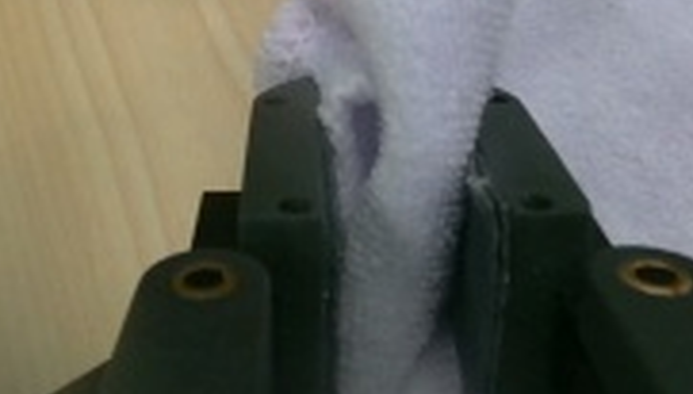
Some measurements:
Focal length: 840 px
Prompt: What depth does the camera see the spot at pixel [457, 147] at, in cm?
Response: 8.9 centimeters

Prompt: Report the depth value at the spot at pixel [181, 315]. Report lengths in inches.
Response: 2.6 inches

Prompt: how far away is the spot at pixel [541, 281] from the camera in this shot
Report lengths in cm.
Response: 7.9 centimeters

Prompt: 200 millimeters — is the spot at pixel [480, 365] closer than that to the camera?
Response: yes

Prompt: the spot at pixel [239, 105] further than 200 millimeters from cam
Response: no

